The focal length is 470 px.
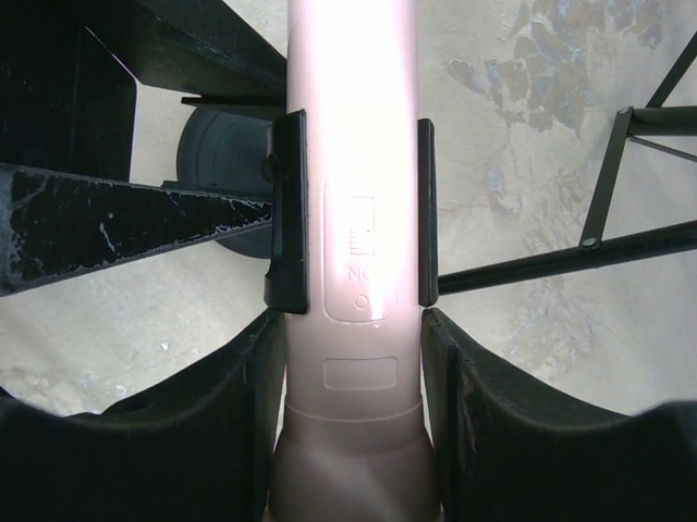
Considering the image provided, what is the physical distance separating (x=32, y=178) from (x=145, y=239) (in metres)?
0.031

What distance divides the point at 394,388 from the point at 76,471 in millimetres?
76

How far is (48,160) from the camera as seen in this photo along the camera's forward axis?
0.108 metres

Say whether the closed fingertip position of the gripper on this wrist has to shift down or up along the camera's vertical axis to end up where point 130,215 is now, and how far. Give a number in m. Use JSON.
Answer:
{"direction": "up", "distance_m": 0.027}

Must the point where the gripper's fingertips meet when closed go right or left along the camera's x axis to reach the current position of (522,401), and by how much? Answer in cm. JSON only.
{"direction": "right", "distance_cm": 2.6}

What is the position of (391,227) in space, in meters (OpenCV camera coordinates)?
(0.010, -0.008, 0.109)

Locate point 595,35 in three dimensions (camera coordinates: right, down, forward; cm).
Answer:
(17.7, -16.2, 33.5)

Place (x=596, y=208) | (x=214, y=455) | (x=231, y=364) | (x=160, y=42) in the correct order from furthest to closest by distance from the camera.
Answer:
(x=596, y=208), (x=160, y=42), (x=231, y=364), (x=214, y=455)

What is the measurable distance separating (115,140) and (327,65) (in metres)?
0.075

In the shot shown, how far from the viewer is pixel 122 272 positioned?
307 millimetres

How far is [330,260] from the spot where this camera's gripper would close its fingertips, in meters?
0.046

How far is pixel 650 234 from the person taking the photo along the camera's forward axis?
21.7cm

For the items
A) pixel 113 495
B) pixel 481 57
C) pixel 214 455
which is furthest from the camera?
pixel 481 57

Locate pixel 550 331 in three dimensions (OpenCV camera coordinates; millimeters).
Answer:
(170, 59, 393)

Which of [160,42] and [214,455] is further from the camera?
[160,42]

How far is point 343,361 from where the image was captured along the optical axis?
108 millimetres

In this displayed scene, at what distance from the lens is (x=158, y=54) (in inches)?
5.00

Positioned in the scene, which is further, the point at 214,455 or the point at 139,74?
the point at 139,74

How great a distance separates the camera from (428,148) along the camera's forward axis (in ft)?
0.379

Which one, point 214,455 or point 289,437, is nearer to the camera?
point 214,455

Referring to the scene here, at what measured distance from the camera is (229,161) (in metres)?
0.297

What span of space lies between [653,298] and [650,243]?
235mm

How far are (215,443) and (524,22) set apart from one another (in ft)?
1.132

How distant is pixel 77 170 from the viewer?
122 millimetres

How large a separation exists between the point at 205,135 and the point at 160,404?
247 millimetres

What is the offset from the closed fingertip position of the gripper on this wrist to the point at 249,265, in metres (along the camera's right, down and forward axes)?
(-0.069, -0.014, 0.175)

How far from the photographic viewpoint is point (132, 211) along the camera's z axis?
10.4 centimetres
